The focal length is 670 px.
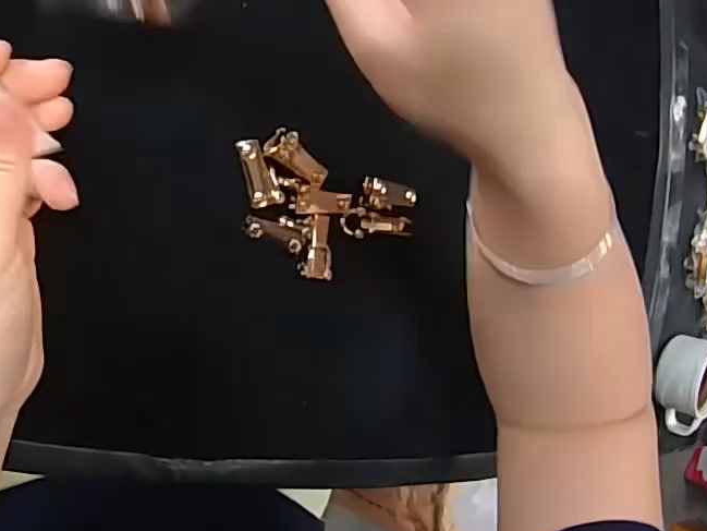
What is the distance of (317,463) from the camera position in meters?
0.352

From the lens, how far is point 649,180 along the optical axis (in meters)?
0.498

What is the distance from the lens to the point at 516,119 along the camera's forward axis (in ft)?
0.592

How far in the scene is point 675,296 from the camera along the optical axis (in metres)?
0.548

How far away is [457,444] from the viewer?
405 mm
